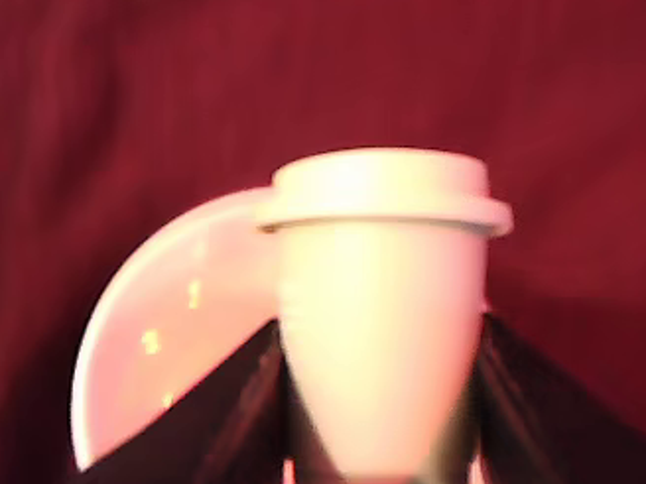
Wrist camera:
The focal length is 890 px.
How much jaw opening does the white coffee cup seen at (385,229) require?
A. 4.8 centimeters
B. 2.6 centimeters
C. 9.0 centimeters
B. 2.6 centimeters

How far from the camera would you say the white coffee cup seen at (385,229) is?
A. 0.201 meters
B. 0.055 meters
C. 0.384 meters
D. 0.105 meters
D. 0.105 meters

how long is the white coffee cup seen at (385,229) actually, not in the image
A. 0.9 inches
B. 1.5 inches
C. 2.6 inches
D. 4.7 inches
B. 1.5 inches

